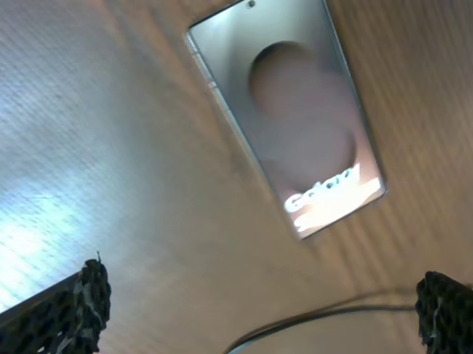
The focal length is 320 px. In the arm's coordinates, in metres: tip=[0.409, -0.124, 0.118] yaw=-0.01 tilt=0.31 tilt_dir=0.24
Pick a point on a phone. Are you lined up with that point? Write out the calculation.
Phone: pixel (265, 47)
Going straight down, the gripper lands at: (212, 160)
Offset right in the picture ≈ 0.033 m
Offset up in the picture ≈ 0.068 m
Picture right, in the arm's axes = (cos(yaw), sin(yaw)) = (cos(-0.01), sin(-0.01)) = (1.000, -0.010)
Picture up, in the arm's axes = (-sin(yaw), cos(yaw)) = (0.010, 1.000)
Move = offset right × picture right + offset up × picture up = 0.033 × (1.000, -0.010) + 0.068 × (0.010, 1.000) = (0.034, 0.068) m
Target = tip + move = (0.409, -0.124) + (0.034, 0.068) = (0.443, -0.056) m
Length of the move = √(0.034² + 0.068²) = 0.076 m
Lined up (within 0.02 m)? 0.076 ≥ 0.02, so no
